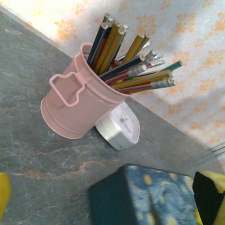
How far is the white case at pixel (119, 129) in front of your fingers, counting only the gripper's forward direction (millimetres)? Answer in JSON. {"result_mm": 203}
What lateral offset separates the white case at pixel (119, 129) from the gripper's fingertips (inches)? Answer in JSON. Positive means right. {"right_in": 1.3}
